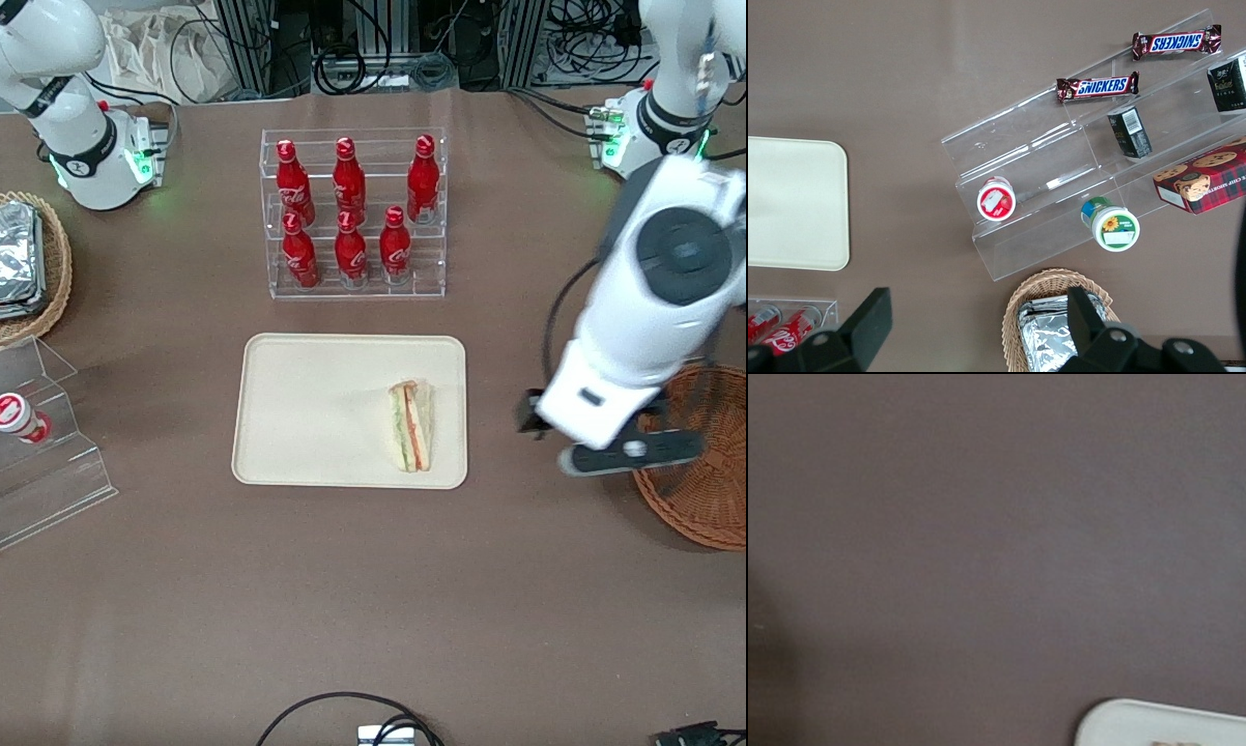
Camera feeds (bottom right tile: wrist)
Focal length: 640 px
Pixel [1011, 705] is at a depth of 467 mm.
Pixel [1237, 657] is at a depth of 481 mm.
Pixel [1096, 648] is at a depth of 473 mm.
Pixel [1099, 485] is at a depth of 478 mm.
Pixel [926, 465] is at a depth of 468 mm.
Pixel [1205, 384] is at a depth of 487 mm.
